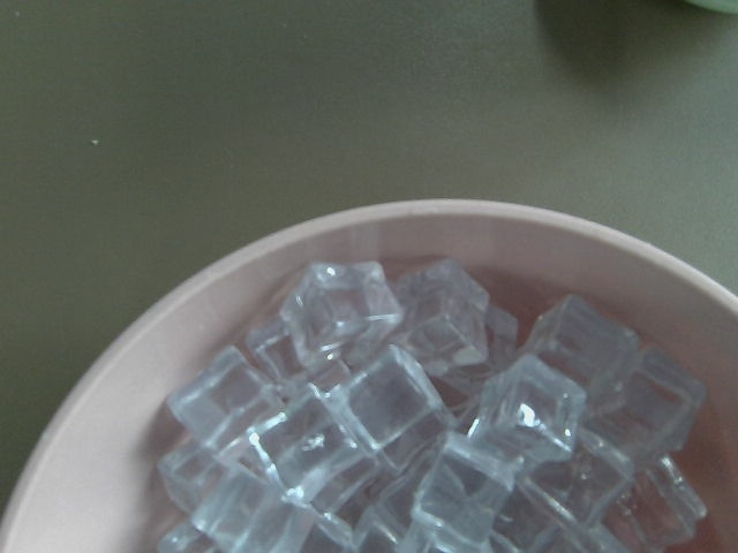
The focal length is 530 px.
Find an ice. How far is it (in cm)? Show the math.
Pixel: (228, 396)
Edges: (189, 431), (258, 373)
Apparent size = √((258 - 189)² + (431 - 373)²) = 90 px
Actual size ≈ 2.4 cm
Distance from the camera = focal length × actual size / apparent size = 530 × 2.4 / 90 = 14.1 cm
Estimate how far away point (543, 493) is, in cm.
15.4
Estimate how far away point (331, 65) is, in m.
0.226
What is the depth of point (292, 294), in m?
0.143
